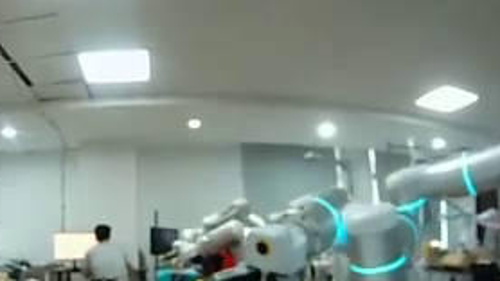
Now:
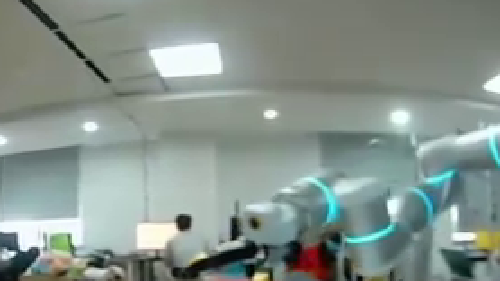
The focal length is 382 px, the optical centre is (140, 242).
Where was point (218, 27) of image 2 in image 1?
[152, 34]
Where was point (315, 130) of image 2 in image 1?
[238, 141]
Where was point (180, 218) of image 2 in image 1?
[99, 229]
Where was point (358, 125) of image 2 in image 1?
[284, 136]
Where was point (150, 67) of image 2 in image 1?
[76, 72]
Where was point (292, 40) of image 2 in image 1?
[226, 50]
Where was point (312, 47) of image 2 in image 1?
[245, 58]
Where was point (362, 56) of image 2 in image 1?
[295, 69]
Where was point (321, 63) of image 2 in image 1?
[252, 75]
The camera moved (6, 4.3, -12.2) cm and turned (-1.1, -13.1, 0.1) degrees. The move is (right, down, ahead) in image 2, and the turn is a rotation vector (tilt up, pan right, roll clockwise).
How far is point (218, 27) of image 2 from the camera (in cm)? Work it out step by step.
Match in image 1: (152, 34)
Lens distortion: too large to triangulate
Depth by eye ≈ 260.8 cm
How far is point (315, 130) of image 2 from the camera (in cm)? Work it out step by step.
Match in image 1: (238, 141)
Lens distortion: too large to triangulate
Depth by eye ≈ 467.2 cm
